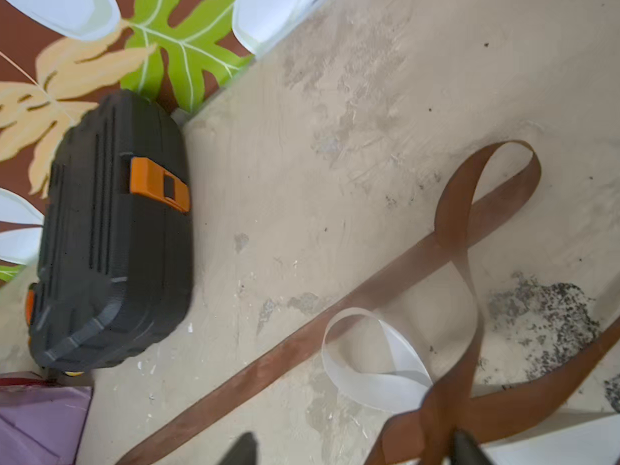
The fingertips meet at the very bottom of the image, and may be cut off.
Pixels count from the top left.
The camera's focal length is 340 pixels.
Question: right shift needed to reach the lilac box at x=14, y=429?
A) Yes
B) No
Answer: B)

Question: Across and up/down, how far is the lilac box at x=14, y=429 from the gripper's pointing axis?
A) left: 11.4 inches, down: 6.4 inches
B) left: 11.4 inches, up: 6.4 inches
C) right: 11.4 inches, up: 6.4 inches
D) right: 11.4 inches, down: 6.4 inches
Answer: A)

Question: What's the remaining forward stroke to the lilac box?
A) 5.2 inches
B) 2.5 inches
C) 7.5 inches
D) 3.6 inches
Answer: A)

